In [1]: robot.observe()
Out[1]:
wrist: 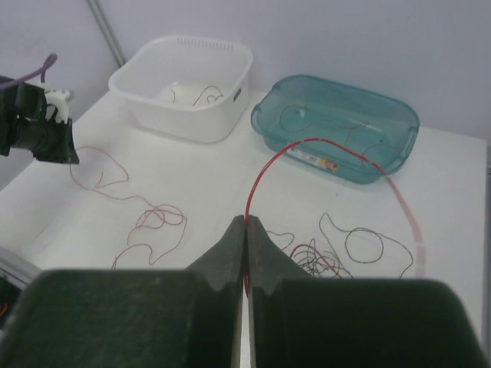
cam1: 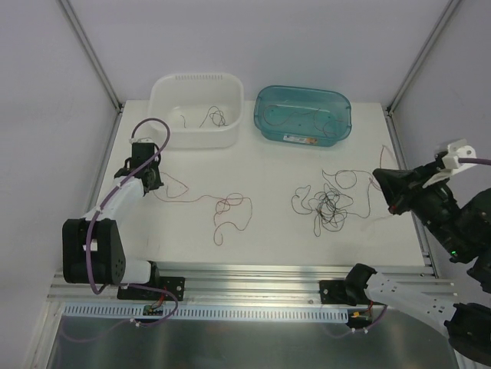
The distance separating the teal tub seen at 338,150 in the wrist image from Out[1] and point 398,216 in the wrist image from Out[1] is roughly 22 cm.
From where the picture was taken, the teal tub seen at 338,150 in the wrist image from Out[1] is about 75 cm away.
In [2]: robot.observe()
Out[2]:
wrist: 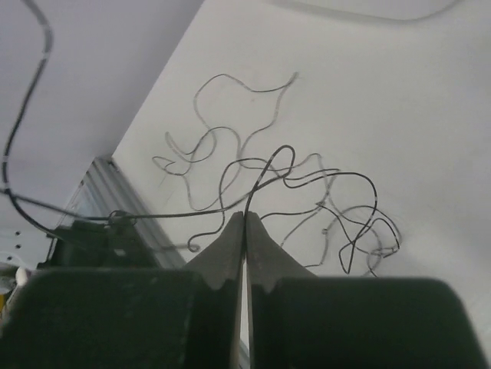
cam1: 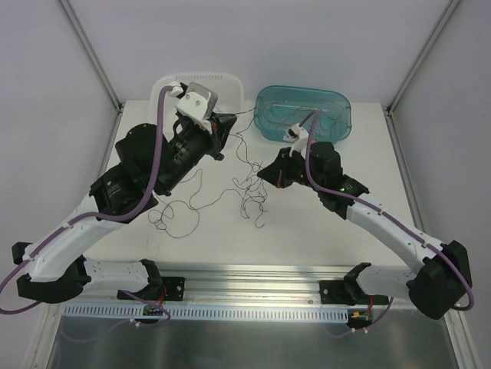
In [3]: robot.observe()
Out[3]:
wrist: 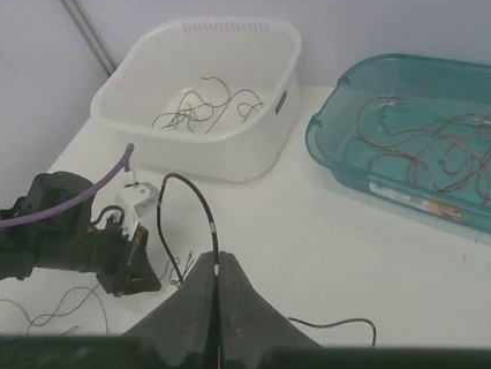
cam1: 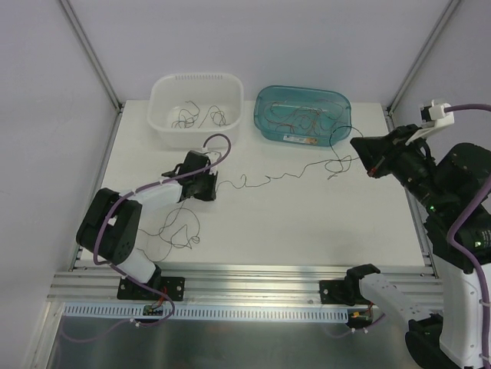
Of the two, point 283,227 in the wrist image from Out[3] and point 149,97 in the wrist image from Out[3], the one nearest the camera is point 283,227 in the wrist image from Out[3].
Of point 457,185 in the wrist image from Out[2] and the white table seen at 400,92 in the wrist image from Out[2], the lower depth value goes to point 457,185 in the wrist image from Out[2].
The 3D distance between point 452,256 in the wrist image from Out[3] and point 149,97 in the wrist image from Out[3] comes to 63 cm.
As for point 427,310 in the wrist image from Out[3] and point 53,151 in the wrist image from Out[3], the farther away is point 53,151 in the wrist image from Out[3].
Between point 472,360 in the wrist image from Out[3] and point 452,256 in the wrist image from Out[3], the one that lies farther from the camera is point 452,256 in the wrist image from Out[3].
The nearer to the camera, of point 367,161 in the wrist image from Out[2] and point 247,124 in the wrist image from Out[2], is point 367,161 in the wrist image from Out[2].
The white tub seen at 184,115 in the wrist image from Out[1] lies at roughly 70 cm from the camera.
